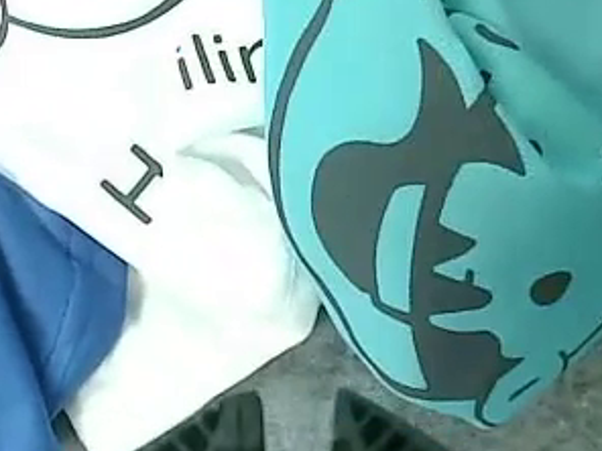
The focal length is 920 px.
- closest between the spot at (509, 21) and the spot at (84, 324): the spot at (509, 21)
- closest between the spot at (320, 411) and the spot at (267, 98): the spot at (267, 98)
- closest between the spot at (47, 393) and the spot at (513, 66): the spot at (513, 66)
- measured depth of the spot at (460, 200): 19.5 centimeters
